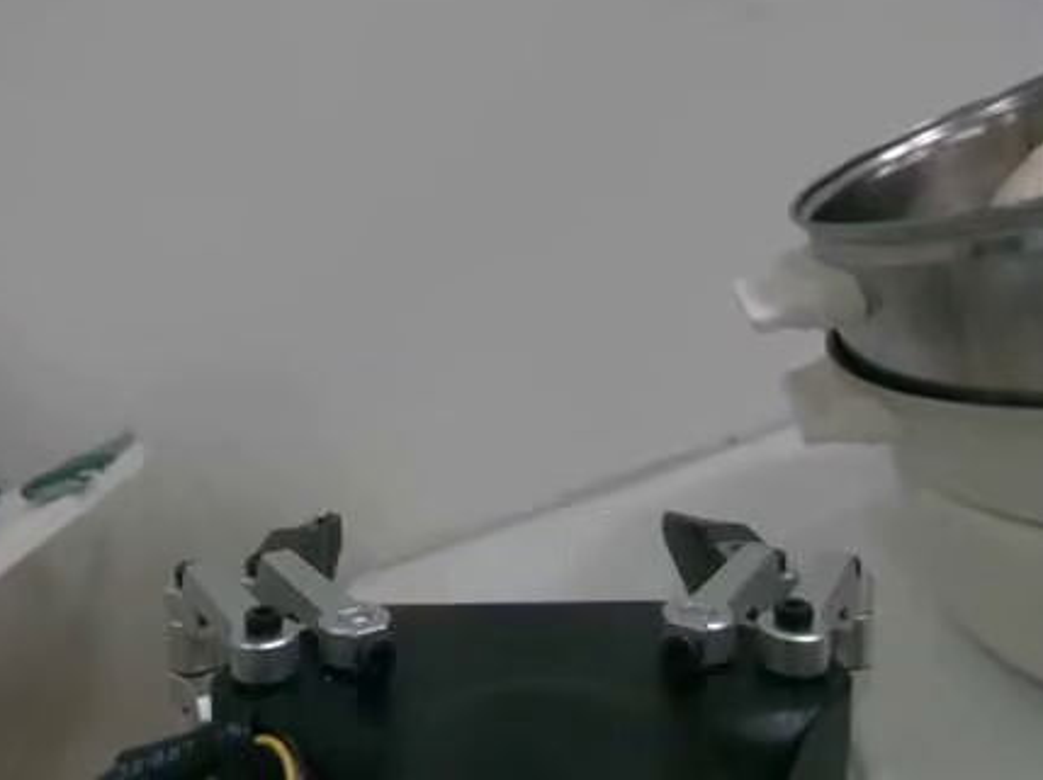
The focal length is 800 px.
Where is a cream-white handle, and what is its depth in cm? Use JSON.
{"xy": [803, 297], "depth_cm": 35.1}
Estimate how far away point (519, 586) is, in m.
0.610
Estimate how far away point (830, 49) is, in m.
0.618
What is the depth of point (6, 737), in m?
0.875
